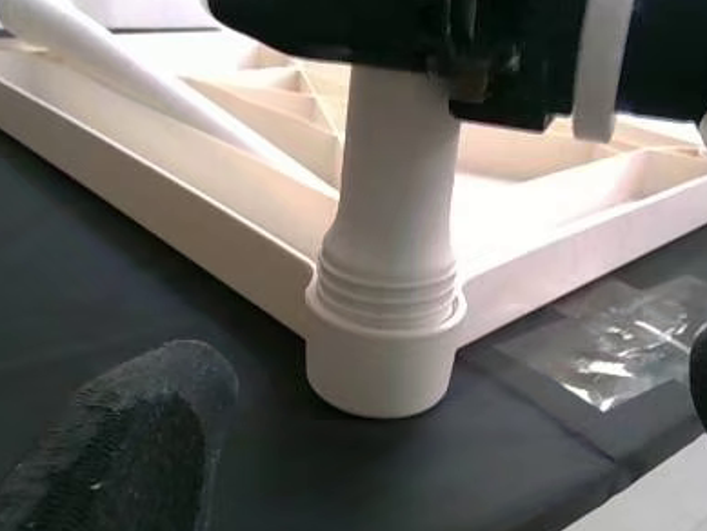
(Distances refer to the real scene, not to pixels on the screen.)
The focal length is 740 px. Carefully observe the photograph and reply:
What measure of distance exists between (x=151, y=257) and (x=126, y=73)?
13.9 cm

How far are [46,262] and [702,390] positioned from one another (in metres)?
0.277

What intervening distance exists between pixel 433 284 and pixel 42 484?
0.535 ft

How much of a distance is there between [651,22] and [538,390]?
0.472 ft

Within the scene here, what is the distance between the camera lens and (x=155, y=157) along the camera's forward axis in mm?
392

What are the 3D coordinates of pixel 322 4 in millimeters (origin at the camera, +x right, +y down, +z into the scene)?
(-7, -62, 179)

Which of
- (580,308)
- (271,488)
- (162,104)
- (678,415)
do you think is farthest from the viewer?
(162,104)

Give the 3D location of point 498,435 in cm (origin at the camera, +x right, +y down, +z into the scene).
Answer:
(4.7, 5.5, 23.8)

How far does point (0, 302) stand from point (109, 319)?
0.040m

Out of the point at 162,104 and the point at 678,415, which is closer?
the point at 678,415

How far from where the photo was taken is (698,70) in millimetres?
161

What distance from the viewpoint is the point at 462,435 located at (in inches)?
9.30

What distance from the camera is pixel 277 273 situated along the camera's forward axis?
271 mm

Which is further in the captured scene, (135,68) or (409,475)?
(135,68)

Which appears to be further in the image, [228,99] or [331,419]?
[228,99]

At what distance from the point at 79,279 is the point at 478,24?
0.201m

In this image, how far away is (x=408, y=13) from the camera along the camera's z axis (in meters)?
0.170

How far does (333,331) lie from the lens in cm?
22.7

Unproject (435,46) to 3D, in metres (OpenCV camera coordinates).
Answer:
(0.019, -0.050, 0.171)

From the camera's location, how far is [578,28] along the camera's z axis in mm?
161

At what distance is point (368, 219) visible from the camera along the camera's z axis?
21.6 centimetres

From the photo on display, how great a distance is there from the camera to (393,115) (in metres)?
0.199

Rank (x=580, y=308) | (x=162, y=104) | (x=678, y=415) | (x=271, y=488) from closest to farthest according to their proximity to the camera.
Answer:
(x=271, y=488)
(x=678, y=415)
(x=580, y=308)
(x=162, y=104)
